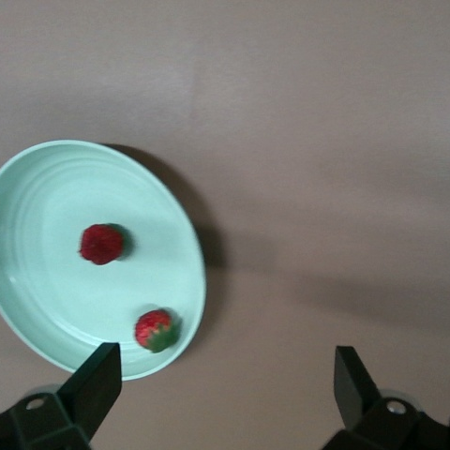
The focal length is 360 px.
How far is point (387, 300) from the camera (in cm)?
26.5
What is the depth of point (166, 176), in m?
0.276
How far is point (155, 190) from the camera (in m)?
0.269
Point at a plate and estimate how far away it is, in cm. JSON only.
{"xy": [22, 309], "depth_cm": 31.9}
